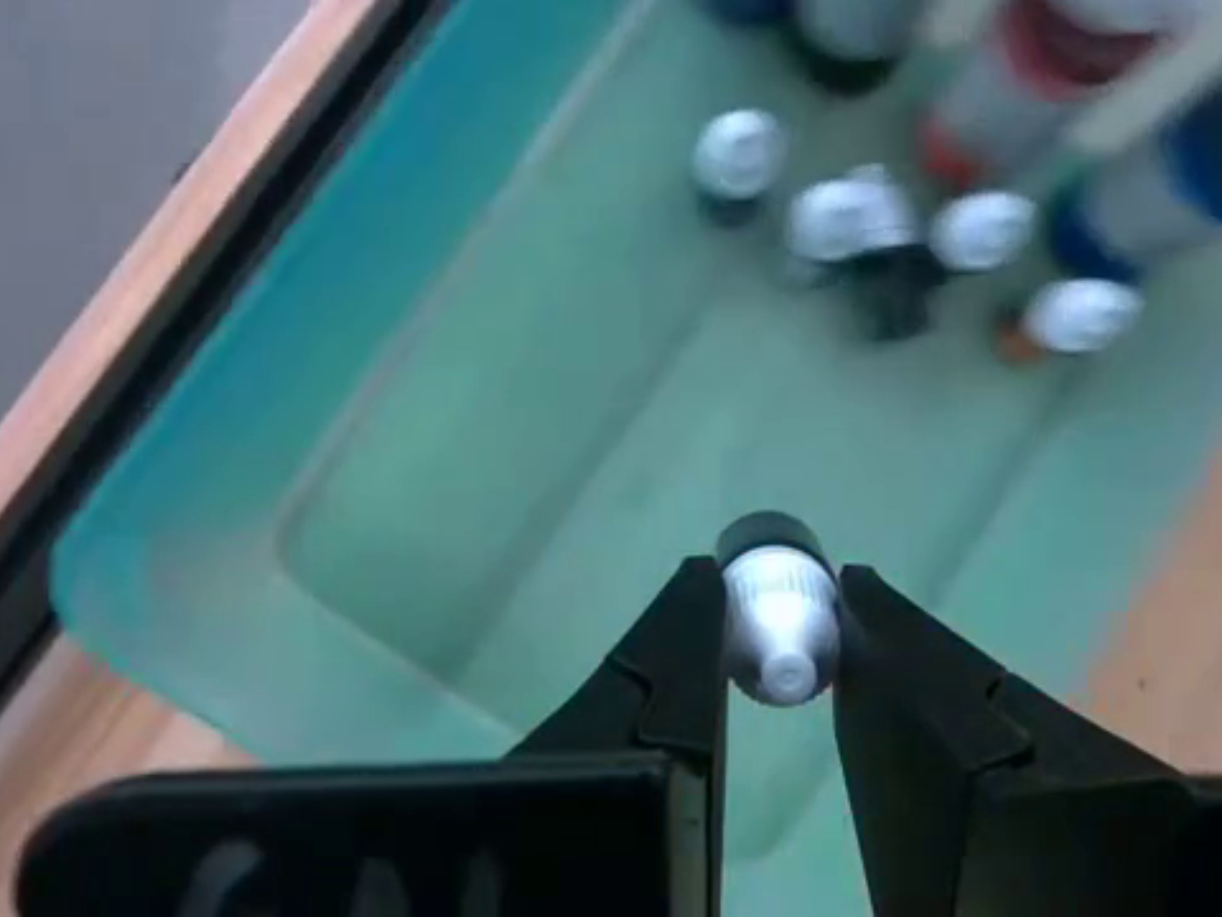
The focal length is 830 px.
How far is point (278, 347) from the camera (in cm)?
22.7
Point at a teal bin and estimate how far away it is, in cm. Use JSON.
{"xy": [520, 378], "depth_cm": 23.2}
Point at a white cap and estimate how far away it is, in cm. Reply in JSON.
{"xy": [1080, 314], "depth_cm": 20.4}
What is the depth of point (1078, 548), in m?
0.242
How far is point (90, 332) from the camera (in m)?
0.218
